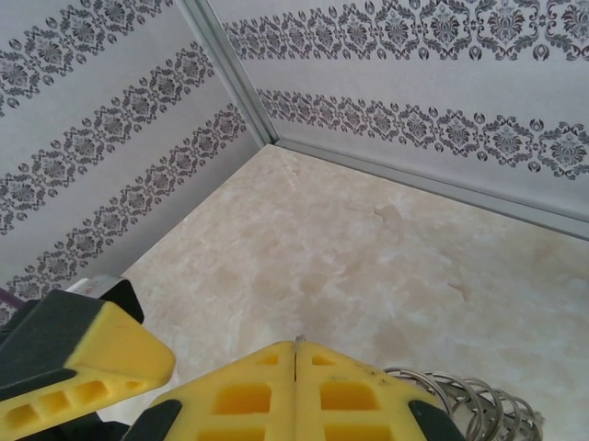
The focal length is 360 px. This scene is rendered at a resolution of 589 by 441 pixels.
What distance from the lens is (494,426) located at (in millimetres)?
290

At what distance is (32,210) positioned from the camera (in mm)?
597

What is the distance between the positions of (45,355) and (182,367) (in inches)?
14.61

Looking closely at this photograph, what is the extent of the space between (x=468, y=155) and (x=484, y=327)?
22.3cm

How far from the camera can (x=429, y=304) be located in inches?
15.48

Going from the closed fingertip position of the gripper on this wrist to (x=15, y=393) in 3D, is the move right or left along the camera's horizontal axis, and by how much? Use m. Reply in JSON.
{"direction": "left", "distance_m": 0.095}

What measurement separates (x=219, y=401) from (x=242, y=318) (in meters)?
0.433

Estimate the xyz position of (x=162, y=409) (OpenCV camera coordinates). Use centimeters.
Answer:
(-2.3, 3.2, 6.1)

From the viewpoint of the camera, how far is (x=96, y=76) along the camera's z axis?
1.942 feet

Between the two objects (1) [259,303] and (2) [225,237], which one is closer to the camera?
(1) [259,303]

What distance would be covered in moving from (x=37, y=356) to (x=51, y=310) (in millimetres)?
27

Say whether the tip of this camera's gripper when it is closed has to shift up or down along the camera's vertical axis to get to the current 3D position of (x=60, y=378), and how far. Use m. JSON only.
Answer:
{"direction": "down", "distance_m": 0.019}

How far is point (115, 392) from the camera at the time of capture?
0.451 ft

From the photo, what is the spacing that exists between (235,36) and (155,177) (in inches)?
12.05

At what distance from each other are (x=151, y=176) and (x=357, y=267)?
1.497 ft

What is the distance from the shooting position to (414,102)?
467 millimetres

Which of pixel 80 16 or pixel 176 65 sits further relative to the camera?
pixel 176 65

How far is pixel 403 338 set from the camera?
1.247ft

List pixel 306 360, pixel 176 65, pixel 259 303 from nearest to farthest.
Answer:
pixel 306 360
pixel 259 303
pixel 176 65

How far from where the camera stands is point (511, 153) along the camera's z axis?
0.415 metres

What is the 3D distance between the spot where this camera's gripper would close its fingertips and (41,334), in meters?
0.111

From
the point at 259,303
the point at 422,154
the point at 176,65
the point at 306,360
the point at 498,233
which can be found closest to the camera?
the point at 306,360

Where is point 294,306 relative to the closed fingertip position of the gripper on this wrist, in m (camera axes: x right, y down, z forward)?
(-0.002, 0.070, 0.372)

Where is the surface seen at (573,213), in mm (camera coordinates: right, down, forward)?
(312, -12, 400)

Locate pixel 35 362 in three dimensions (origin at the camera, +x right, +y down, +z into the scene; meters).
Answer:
(-0.093, 0.050, 0.129)

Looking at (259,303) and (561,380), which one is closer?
(561,380)

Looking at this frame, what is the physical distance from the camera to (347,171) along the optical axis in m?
0.608
